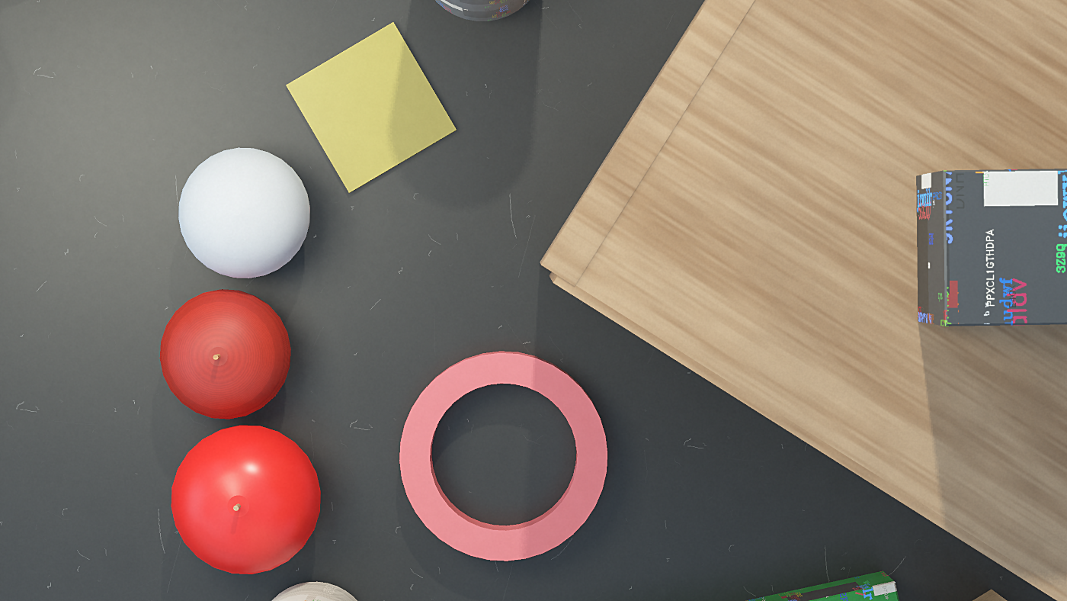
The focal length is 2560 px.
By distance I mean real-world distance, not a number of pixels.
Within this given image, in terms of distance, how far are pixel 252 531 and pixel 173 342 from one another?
10.4cm

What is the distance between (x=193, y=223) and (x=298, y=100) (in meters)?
0.10

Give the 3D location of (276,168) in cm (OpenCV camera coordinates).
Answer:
(-13.0, -6.7, 129.0)

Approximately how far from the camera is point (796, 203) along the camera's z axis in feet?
3.38

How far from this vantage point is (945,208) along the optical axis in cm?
96.2

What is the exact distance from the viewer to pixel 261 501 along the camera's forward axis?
4.183ft

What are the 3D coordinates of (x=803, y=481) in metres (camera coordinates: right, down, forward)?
(0.142, 0.095, 1.343)

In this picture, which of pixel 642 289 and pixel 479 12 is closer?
pixel 642 289

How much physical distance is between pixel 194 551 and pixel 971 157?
474 mm

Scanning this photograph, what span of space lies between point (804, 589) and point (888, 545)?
5.0cm

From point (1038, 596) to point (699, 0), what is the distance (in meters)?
0.36

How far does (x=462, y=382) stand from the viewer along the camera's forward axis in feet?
4.33

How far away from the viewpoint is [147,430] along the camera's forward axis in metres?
1.34

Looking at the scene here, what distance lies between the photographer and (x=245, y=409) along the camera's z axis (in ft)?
4.26

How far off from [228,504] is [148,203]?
0.17 meters

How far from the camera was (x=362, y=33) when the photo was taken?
1339 mm

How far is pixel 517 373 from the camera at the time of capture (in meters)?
1.32

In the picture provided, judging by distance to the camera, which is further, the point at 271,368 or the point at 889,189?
the point at 271,368

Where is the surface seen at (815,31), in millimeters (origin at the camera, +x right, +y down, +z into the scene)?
(113, -108, 1030)

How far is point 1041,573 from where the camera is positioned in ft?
3.39
